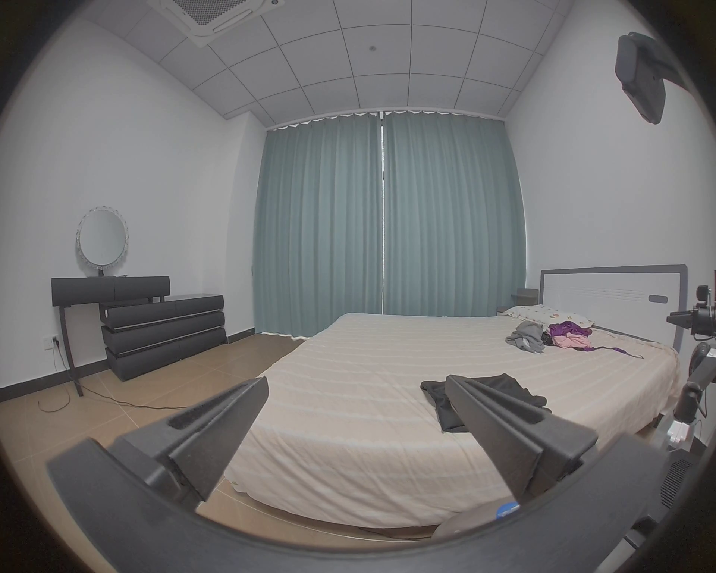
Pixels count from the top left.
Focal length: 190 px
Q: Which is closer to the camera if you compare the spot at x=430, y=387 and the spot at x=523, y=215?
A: The spot at x=430, y=387
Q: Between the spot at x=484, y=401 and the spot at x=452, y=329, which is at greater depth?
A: The spot at x=452, y=329
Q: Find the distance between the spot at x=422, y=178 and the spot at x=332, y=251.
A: 1.3 m
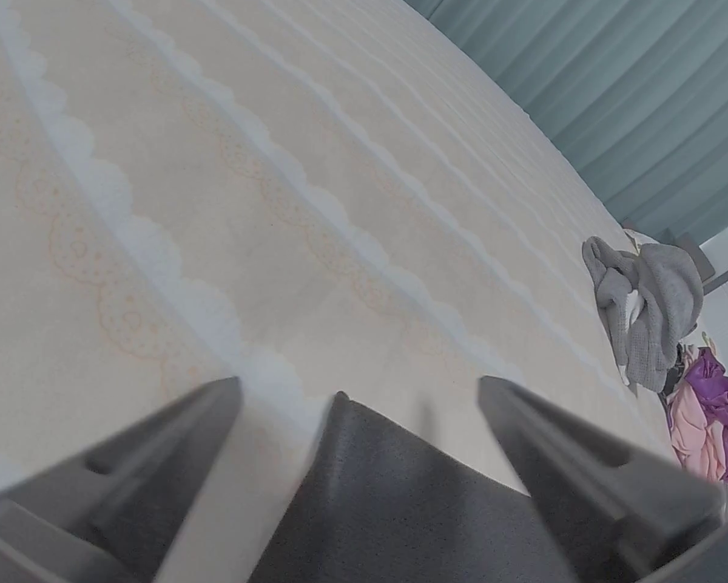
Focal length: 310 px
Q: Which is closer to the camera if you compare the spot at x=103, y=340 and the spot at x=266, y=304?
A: The spot at x=103, y=340
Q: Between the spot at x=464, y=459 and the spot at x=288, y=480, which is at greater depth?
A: The spot at x=464, y=459
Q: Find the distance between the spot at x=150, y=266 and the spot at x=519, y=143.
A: 0.6 m
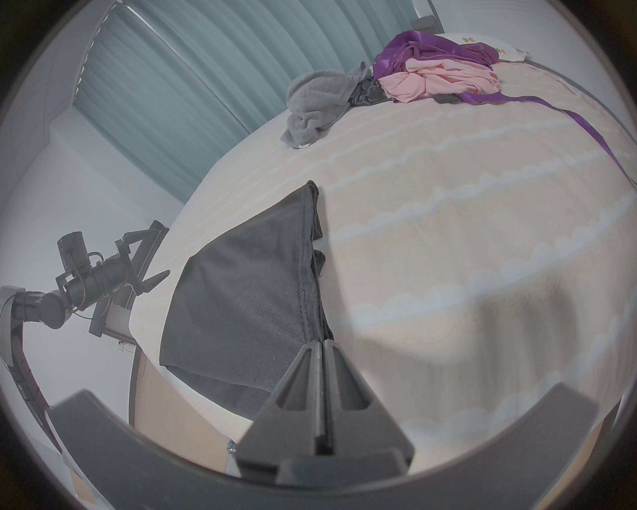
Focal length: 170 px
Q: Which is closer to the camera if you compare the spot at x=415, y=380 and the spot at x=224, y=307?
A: The spot at x=415, y=380
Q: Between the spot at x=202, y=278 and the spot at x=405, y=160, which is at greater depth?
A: The spot at x=202, y=278
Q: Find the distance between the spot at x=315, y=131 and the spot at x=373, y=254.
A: 0.3 m
